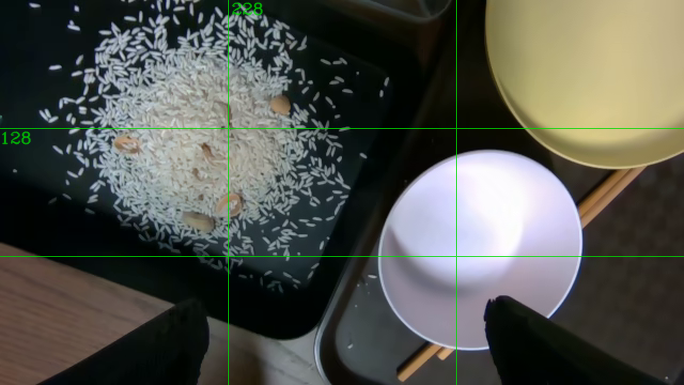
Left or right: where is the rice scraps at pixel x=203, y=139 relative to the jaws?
Left
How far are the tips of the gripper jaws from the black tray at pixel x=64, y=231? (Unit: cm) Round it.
22 cm
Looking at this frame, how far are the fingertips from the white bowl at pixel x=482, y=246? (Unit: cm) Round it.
18 cm
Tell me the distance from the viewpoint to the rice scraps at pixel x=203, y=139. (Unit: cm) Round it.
21 cm
